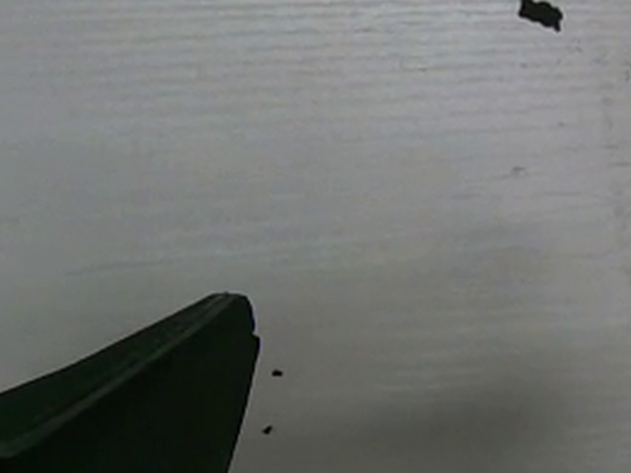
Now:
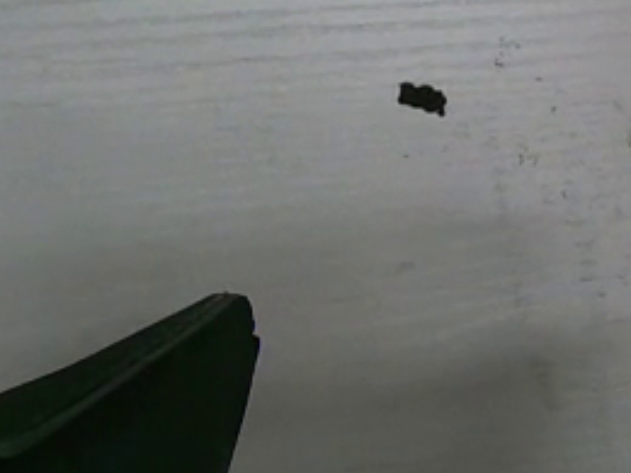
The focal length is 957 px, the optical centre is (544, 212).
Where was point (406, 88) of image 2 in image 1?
[526, 3]
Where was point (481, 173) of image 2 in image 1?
[591, 87]
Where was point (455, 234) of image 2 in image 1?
[564, 142]
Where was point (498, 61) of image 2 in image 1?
out of view
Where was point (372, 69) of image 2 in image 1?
out of view
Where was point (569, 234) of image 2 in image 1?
out of view
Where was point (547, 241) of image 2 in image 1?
out of view
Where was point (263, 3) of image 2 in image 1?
out of view
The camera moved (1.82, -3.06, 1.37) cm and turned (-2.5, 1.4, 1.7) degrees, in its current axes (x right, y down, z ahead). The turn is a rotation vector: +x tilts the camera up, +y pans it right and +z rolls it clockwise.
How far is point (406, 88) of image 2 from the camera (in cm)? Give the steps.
Match in image 1: (526, 3)
Lens distortion: small
Without the rotation = (526, 3) rotated by (2.5, -1.4, -1.7) degrees = (495, -40)
Disparity in y = -40 - 88 = -128 px
Pixels from centre = -40 - 212 = -252 px
Depth = (focal length * move down - pixels from centre * move ahead) / disparity = (957 * (-3.06) - (-252) * 1.37) / (-128) = (-2928.42 - (-345.24)) / (-128) = -2583.18 / (-128) = 20.2 cm
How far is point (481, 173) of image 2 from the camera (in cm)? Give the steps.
Match in image 1: (591, 87)
Lens distortion: small
Without the rotation = (591, 87) rotated by (2.5, -1.4, -1.7) degrees = (563, 43)
Disparity in y = 43 - 173 = -130 px
Pixels from centre = 43 - 212 = -169 px
Depth = (focal length * move down - pixels from centre * move ahead) / disparity = (957 * (-3.06) - (-169) * 1.37) / (-130) = (-2928.42 - (-231.53)) / (-130) = -2696.89 / (-130) = 20.7 cm
